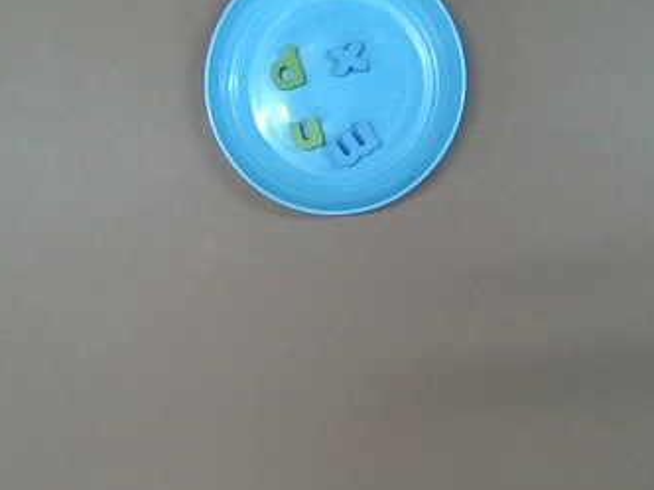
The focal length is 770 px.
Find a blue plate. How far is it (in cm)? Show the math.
Pixel: (337, 60)
Edges: (205, 80), (465, 80)
Size in the image = 465 - 205 = 260 px
Physical size: about 19.9 cm
Depth = focal length * physical size / size in the image = 770 * 19.9 / 260 = 58.9 cm
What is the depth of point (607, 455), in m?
0.643
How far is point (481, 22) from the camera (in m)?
0.596
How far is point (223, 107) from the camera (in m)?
0.594
